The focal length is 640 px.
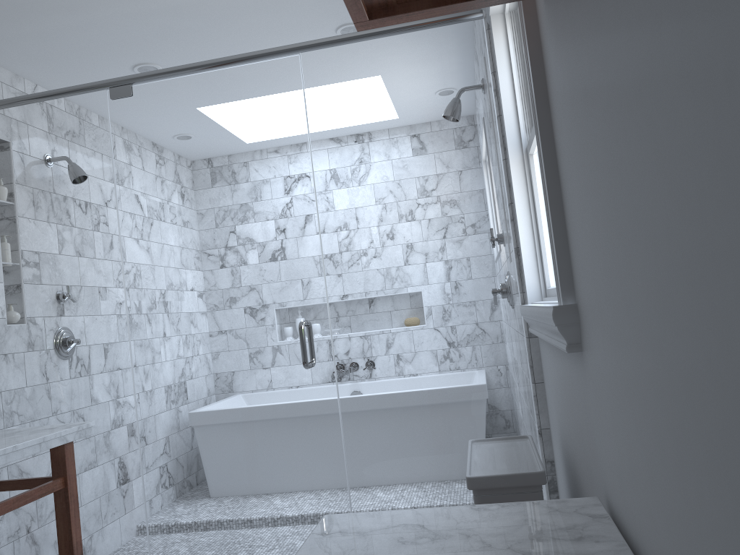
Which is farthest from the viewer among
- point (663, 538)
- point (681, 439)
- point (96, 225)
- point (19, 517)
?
point (96, 225)

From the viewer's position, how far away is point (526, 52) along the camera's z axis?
135 centimetres

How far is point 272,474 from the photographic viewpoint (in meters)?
5.30

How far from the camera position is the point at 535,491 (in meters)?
1.57

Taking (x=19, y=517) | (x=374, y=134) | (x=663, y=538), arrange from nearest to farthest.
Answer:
1. (x=663, y=538)
2. (x=19, y=517)
3. (x=374, y=134)

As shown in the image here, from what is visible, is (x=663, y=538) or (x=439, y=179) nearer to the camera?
(x=663, y=538)

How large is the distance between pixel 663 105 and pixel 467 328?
6035mm

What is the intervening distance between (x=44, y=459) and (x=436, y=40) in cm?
539

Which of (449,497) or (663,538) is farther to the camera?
(449,497)

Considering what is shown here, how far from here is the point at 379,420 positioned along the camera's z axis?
5.38 m

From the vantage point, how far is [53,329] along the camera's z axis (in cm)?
541

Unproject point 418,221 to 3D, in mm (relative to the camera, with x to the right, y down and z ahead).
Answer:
(534, -613, 7019)

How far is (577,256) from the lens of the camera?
1191mm

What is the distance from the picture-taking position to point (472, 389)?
18.3 ft

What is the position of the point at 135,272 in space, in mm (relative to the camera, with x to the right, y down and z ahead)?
(-2256, -45, 6166)

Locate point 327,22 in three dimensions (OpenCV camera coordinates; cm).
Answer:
(-20, -120, 302)

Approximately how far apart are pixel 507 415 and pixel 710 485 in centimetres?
592

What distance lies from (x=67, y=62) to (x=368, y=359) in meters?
3.92

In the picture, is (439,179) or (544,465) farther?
(439,179)

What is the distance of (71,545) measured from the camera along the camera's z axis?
7.59ft

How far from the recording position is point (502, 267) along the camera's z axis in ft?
19.1

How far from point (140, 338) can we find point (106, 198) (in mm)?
1556

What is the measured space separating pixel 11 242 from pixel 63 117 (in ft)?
5.21
